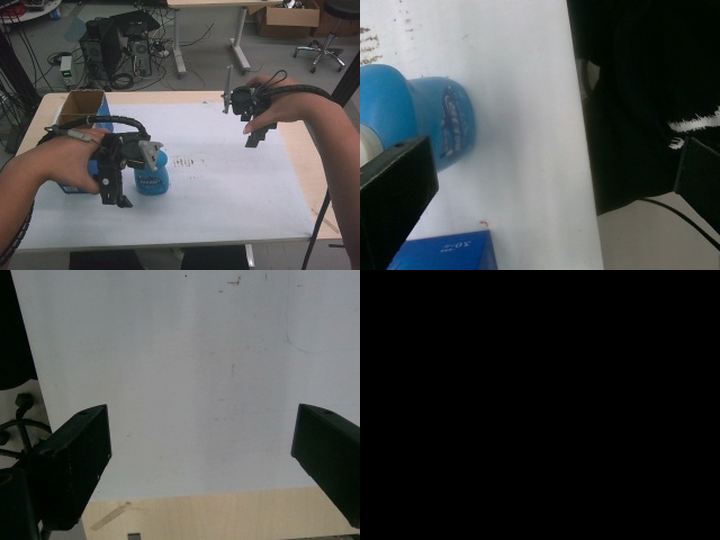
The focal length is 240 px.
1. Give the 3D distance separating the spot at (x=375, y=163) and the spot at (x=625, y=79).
approx. 364 mm
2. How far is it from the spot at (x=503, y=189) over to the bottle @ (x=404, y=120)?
approx. 189 mm
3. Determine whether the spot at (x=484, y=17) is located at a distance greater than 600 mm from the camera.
no
